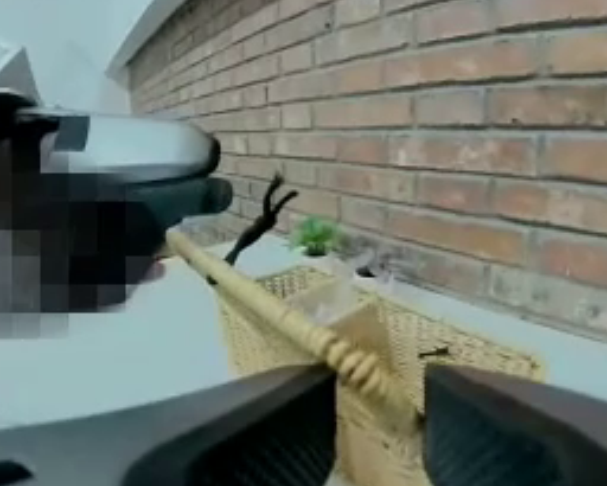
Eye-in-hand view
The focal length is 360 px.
Can you tell how far the spot at (141, 243) is from the camera in inches? Just the number. 8
Which is the far one, the spot at (527, 53) or the spot at (328, 107)? spot at (328, 107)
Am I right that the spot at (442, 373) is closer to the camera than the spot at (122, 91), or not? Yep.
the depth at the spot at (119, 65) in inches? Just the number. 72
